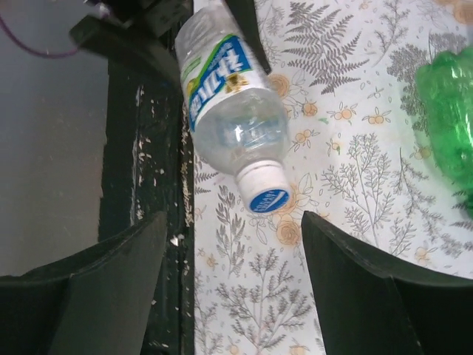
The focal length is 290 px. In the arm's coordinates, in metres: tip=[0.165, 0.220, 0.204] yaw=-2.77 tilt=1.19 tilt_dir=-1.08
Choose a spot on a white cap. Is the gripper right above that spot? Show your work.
White cap: at (261, 181)
Going straight down, the gripper lands at: (282, 247)
Gap right in the image: about 0.012 m, ignoring height (the point only appears left of the landing spot because of the viewpoint)
Gap up in the image: about 0.023 m
Image right, in the arm's axes = (cos(yaw), sin(yaw)) = (cos(-2.77), sin(-2.77)) = (-0.932, -0.363)
Image up, in the arm's axes = (-sin(yaw), cos(yaw)) = (0.363, -0.932)
Move = gap right * image right + gap up * image up = 0.012 * (-0.932, -0.363) + 0.023 * (0.363, -0.932) = (-0.003, -0.026) m
Goal = tip + move = (0.165, 0.220) + (-0.003, -0.026) = (0.162, 0.194) m
Distance to move = sqrt((-0.003)^2 + (-0.026)^2) = 0.026 m
Lined up (within 0.02 m)? 0.026 >= 0.02, so no
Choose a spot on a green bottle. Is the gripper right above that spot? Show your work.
Green bottle: at (444, 81)
Going straight down, the gripper lands at: (282, 247)
Gap right in the image: about 0.165 m
Gap up in the image: about 0.144 m
Image right, in the arm's axes = (cos(yaw), sin(yaw)) = (cos(-2.77), sin(-2.77)) = (-0.932, -0.363)
Image up, in the arm's axes = (-sin(yaw), cos(yaw)) = (0.363, -0.932)
Move = gap right * image right + gap up * image up = 0.165 * (-0.932, -0.363) + 0.144 * (0.363, -0.932) = (-0.102, -0.194) m
Goal = tip + move = (0.165, 0.220) + (-0.102, -0.194) = (0.063, 0.026) m
Distance to move = sqrt((-0.102)^2 + (-0.194)^2) = 0.219 m
Lined up (within 0.02 m)? 0.219 >= 0.02, so no
